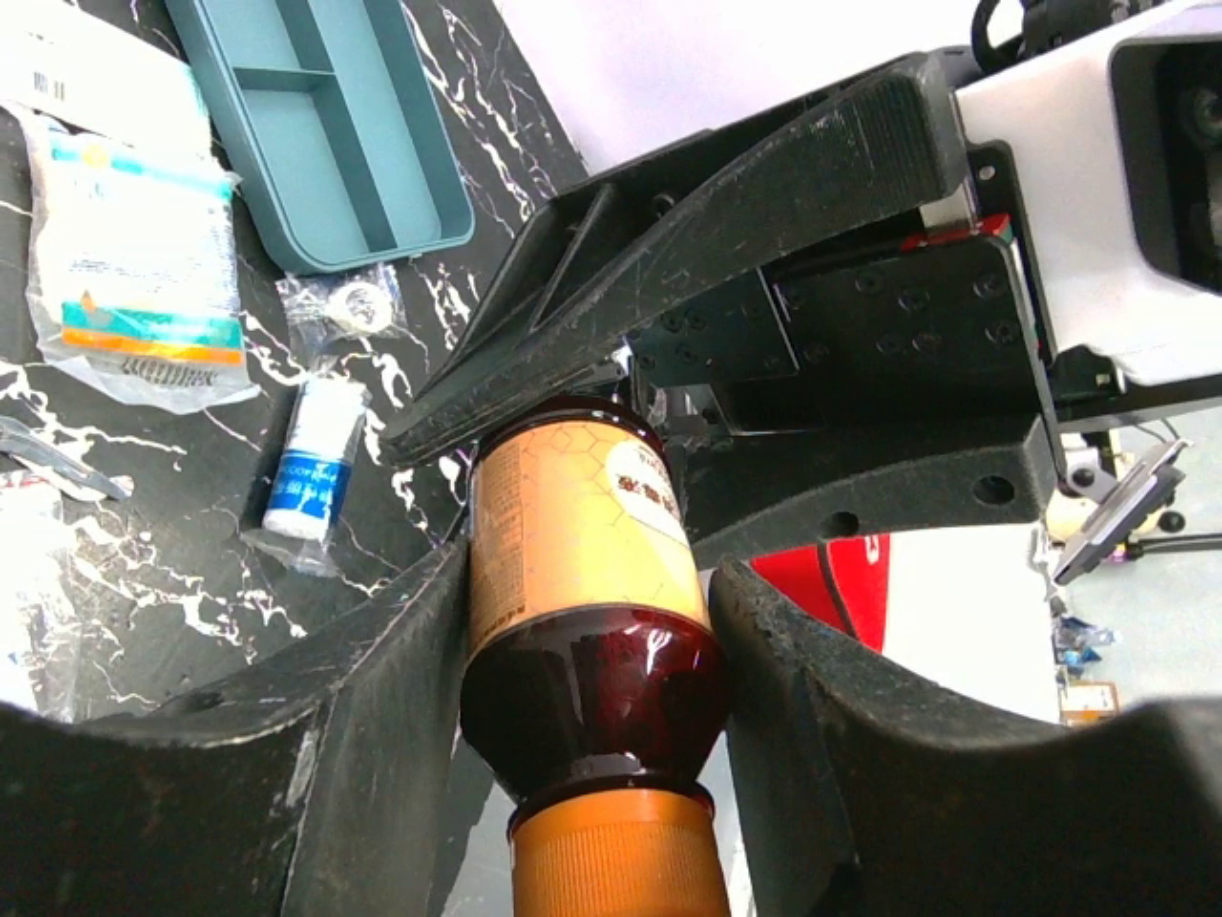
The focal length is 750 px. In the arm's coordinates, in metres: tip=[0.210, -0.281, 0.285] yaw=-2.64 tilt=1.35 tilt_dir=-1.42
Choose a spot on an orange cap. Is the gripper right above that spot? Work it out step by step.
Orange cap: pixel (617, 851)
Where the gripper would land: (36, 611)
Gap right in the image ≈ -0.037 m, after correcting for the viewing angle (in raw pixels, the point is right of the landing spot)
Gap up in the image ≈ -0.044 m
Image right, in the arm's axes = (cos(yaw), sin(yaw)) = (cos(-2.64), sin(-2.64)) = (-0.877, -0.481)
Image up, in the arm's axes = (-sin(yaw), cos(yaw)) = (0.481, -0.877)
Move = gap right * image right + gap up * image up = -0.037 * (-0.877, -0.481) + (-0.044) * (0.481, -0.877) = (0.011, 0.056) m
Goal = tip + move = (0.210, -0.281) + (0.011, 0.056) = (0.221, -0.225) m
Length of the move = sqrt(0.011^2 + 0.056^2) = 0.057 m
Lined up (within 0.02 m)? 0.057 >= 0.02, so no
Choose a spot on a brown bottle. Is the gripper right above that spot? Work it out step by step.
Brown bottle: pixel (596, 682)
Where the gripper would land: (36, 611)
Gap right in the image ≈ -0.031 m, after correcting for the viewing angle (in raw pixels, the point is right of the landing spot)
Gap up in the image ≈ -0.023 m
Image right, in the arm's axes = (cos(yaw), sin(yaw)) = (cos(-2.64), sin(-2.64)) = (-0.877, -0.481)
Image up, in the arm's axes = (-sin(yaw), cos(yaw)) = (0.481, -0.877)
Move = gap right * image right + gap up * image up = -0.031 * (-0.877, -0.481) + (-0.023) * (0.481, -0.877) = (0.016, 0.035) m
Goal = tip + move = (0.210, -0.281) + (0.016, 0.035) = (0.226, -0.246) m
Length of the move = sqrt(0.016^2 + 0.035^2) = 0.038 m
Lined up (within 0.02 m)? 0.038 >= 0.02, so no
